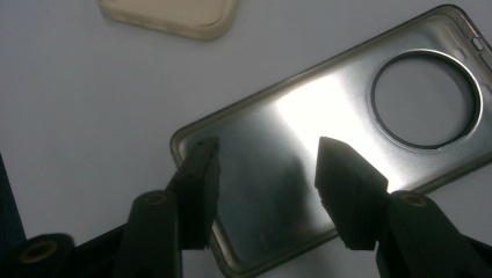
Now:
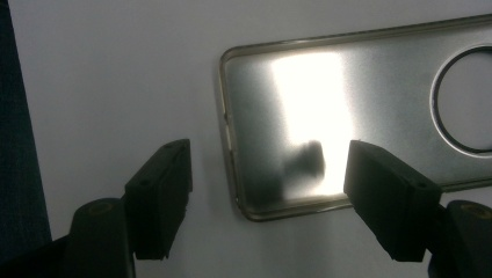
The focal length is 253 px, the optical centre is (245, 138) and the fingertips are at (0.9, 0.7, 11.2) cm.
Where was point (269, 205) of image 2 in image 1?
[257, 259]
